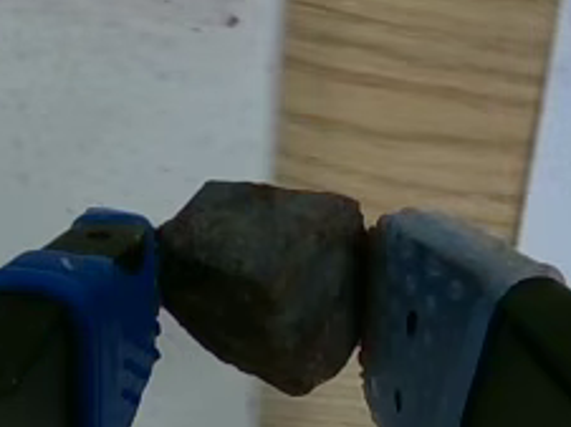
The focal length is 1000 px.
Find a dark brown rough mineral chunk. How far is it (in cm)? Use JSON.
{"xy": [256, 258], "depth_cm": 13.1}
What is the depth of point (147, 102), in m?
0.160
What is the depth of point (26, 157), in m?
0.165
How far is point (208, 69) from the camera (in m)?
0.157
